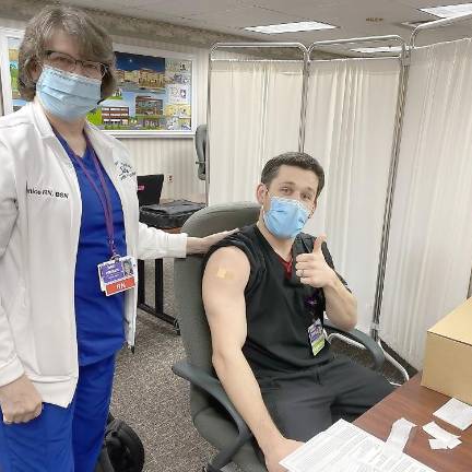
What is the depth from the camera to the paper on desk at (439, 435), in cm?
103.9
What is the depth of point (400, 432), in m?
1.03
